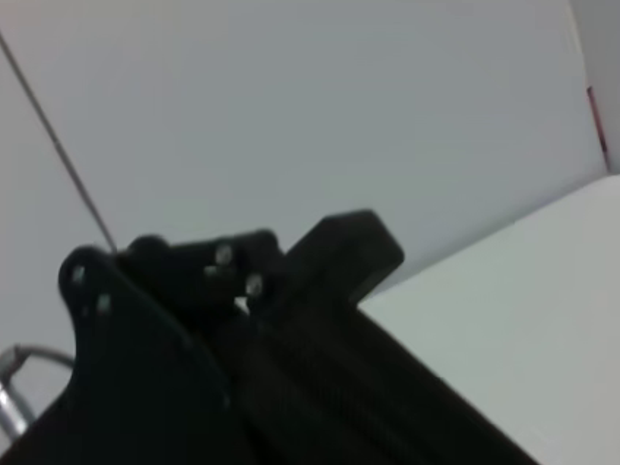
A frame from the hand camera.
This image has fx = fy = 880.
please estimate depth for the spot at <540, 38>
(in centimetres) 71.3 centimetres.
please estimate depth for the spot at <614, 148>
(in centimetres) 75.2 centimetres.
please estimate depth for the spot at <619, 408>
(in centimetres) 49.4 centimetres.
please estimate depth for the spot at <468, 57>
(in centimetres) 70.1 centimetres.
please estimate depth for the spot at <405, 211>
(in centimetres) 72.6 centimetres.
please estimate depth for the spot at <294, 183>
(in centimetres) 69.1 centimetres.
